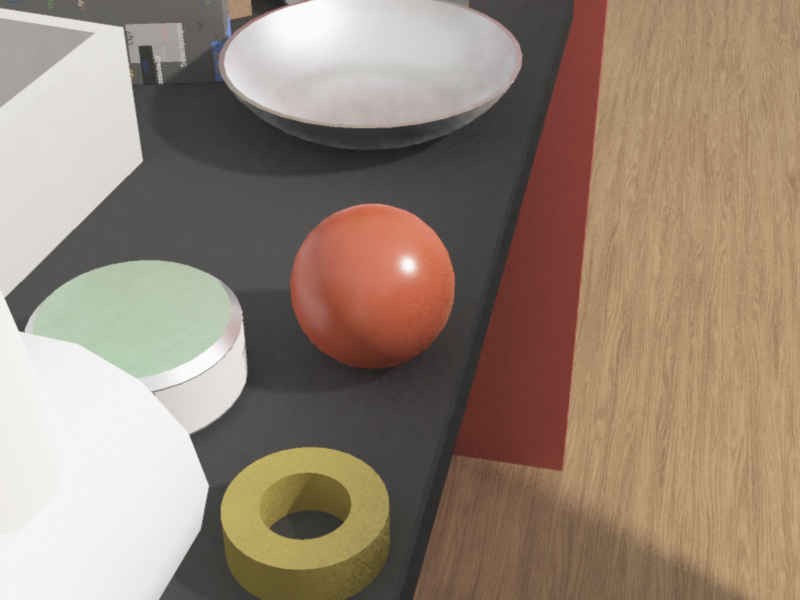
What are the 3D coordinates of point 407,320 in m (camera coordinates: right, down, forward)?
(0.003, 0.008, 0.492)

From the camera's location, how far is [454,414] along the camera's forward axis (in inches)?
20.34

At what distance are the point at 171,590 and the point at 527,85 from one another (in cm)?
40.0

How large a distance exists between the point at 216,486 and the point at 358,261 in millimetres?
100

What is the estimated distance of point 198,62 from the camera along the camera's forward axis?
72.8 centimetres

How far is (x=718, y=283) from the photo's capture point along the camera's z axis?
169.4cm

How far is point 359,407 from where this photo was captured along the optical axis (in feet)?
1.673

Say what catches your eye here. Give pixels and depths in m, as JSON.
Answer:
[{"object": "can", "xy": [157, 332], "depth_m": 0.493}, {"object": "bowl", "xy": [370, 69], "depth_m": 0.740}]

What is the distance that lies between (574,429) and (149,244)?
93.7 cm

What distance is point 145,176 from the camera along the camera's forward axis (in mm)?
654

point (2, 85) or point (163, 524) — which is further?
point (2, 85)

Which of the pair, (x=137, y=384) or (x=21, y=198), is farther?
(x=21, y=198)

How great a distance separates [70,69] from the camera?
586 mm

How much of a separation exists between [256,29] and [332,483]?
34.9cm

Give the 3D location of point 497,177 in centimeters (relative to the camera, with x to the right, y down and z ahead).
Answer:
(5.0, -6.2, 65.1)

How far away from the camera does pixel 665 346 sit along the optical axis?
1588 millimetres

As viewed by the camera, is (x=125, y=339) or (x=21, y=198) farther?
(x=21, y=198)

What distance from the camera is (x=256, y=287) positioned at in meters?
0.576
